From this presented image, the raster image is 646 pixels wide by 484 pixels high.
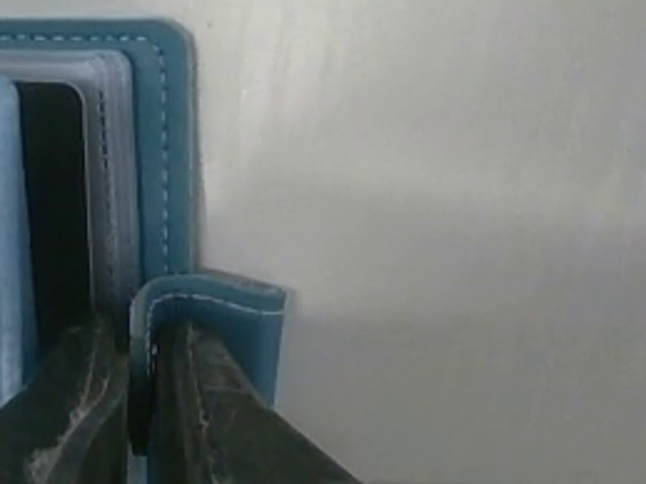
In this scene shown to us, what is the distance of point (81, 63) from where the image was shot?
0.448ft

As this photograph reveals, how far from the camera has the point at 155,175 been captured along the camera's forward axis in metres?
0.144

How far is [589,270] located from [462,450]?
0.111 ft

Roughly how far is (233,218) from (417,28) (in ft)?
0.127

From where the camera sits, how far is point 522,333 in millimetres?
147

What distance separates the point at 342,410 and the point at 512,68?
58 mm

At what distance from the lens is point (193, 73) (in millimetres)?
143

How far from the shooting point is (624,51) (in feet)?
0.435

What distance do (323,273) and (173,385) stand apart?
40mm

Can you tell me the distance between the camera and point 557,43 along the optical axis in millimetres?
134

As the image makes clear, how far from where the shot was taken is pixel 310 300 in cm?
15.1

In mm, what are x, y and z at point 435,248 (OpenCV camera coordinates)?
(16, 1, 145)

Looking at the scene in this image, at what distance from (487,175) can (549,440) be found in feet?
0.134

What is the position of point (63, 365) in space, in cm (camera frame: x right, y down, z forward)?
(-3.2, 1.5, 11.7)

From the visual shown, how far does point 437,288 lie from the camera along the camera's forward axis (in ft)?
0.482

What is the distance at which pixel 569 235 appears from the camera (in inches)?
5.55

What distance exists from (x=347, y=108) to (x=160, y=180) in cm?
2.9

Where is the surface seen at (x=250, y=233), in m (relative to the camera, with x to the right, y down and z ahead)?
(-0.011, -0.001, 0.149)
